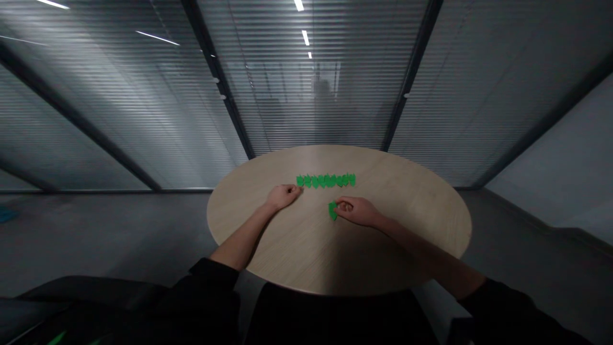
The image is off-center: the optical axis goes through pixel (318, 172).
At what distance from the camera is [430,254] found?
0.954 ft

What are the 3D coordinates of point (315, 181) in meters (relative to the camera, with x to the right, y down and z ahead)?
(-0.012, 0.044, 0.554)

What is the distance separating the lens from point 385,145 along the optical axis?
123.1 cm

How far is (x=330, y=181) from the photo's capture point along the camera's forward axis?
0.55 meters

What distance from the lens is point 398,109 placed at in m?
1.01

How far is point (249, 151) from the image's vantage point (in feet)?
4.01

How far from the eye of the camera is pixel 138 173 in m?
1.93

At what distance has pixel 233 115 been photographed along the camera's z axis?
3.326 ft

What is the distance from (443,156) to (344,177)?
1.28m

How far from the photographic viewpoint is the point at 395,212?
42.7 centimetres

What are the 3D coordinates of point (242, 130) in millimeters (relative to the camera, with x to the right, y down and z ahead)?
(-567, -415, 1107)

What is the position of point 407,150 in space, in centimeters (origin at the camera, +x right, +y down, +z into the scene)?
(72.2, -23.1, 122.2)

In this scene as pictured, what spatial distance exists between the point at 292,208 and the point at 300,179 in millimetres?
158

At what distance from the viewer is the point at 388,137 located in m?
1.16

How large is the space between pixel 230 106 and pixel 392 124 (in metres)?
1.12
